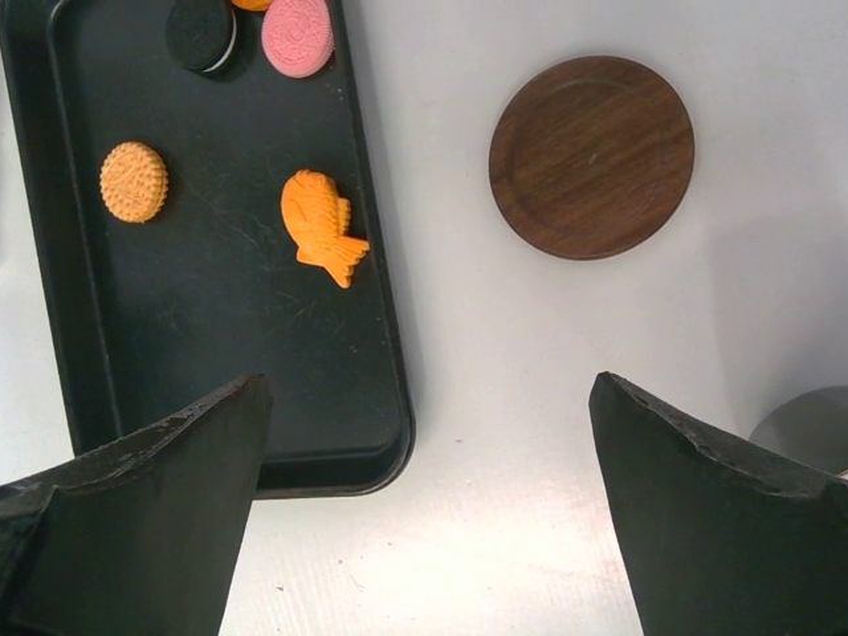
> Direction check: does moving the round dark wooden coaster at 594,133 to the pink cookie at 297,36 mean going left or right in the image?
left
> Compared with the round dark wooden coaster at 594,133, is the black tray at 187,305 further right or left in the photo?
left
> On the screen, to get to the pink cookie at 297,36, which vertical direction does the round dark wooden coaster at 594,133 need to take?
up
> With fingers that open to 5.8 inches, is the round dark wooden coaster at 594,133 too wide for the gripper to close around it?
No.
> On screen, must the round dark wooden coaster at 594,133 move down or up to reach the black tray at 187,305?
down
